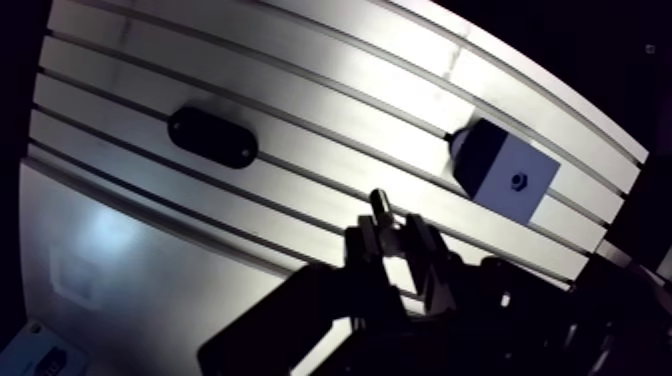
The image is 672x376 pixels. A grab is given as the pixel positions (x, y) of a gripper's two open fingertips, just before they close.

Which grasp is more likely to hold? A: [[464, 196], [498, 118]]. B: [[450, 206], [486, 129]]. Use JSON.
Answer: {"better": "A", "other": "finger_hits_object"}

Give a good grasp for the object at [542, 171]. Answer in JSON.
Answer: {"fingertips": [[464, 197], [506, 122]]}

